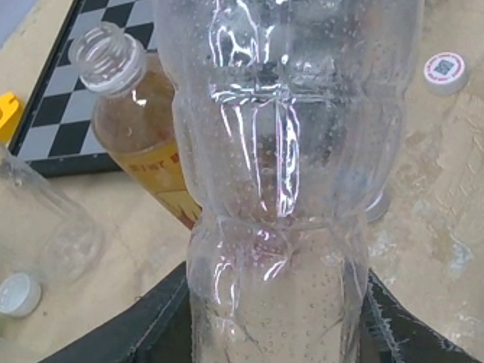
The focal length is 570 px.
(1) Which edge should a side-to-side scan start from, left or right, if the bottle seen at 132,114 is meant to come after the white cap seen at 447,71?
Solution: right
(2) Starting from the centre of the picture, which direction leads toward the bottle seen at 132,114, left or right?
Solution: left
